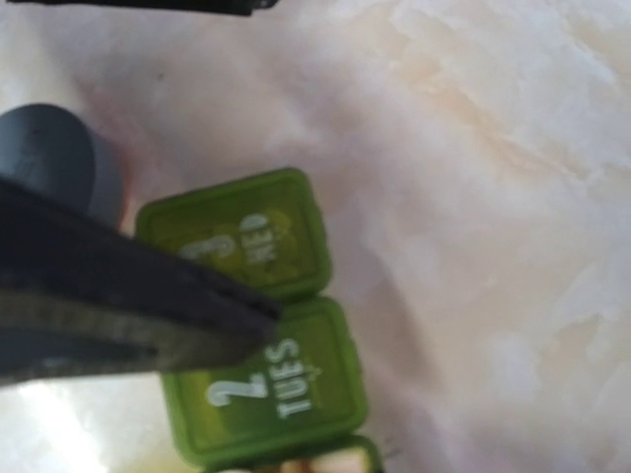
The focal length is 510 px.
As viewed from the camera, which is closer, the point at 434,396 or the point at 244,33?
the point at 434,396

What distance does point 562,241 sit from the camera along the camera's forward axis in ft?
0.42

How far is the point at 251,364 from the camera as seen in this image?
0.10 meters

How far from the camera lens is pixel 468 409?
119mm

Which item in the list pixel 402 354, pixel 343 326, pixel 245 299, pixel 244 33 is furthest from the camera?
pixel 244 33

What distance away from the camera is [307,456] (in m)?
0.10

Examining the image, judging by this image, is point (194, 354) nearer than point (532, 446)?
Yes

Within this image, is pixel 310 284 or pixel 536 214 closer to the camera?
pixel 310 284

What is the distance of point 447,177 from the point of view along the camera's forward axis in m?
0.13

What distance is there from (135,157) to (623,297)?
0.464 feet

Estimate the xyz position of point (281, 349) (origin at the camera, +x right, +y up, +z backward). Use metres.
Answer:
(-0.007, -0.023, -0.101)

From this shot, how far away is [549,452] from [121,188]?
132 mm

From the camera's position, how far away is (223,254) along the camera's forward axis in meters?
0.11

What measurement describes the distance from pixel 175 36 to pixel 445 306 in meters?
0.12

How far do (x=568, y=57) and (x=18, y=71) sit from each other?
0.18 m

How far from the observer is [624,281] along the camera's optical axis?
0.403 ft

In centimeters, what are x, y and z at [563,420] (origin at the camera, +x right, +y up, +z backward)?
(6.3, -4.6, -11.6)

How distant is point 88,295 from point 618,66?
6.22 inches

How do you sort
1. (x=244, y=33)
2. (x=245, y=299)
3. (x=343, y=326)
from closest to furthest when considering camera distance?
(x=245, y=299), (x=343, y=326), (x=244, y=33)

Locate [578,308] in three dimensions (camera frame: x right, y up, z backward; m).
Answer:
(0.068, -0.019, -0.122)

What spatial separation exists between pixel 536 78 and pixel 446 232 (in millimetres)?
56

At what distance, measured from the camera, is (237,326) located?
2.42 inches

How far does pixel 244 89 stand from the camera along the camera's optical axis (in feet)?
0.47
